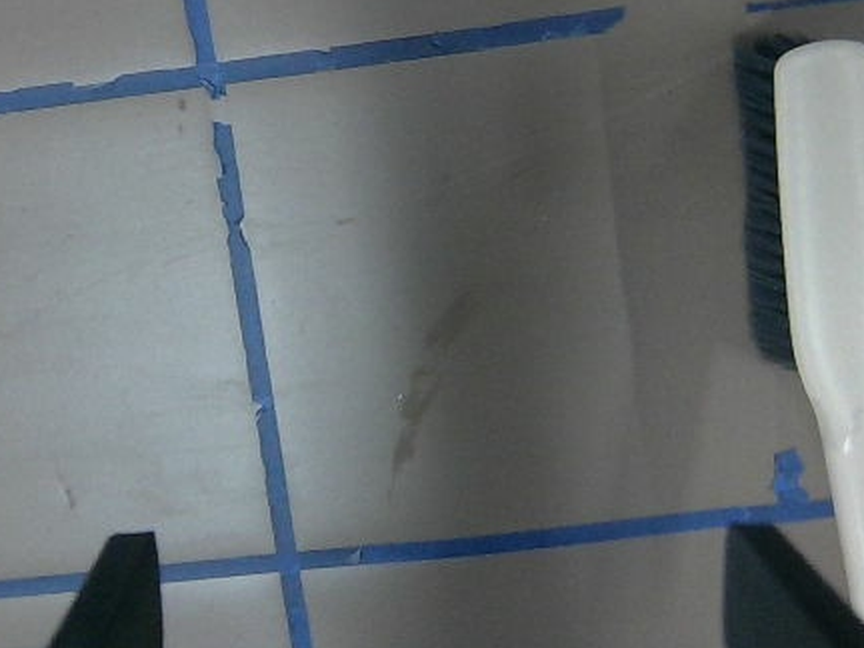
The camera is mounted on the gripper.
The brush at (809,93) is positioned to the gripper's right.
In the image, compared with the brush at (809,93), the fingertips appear lower.
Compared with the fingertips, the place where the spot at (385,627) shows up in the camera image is lower.
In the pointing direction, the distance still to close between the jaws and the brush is 205 mm.
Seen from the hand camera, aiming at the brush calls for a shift up.
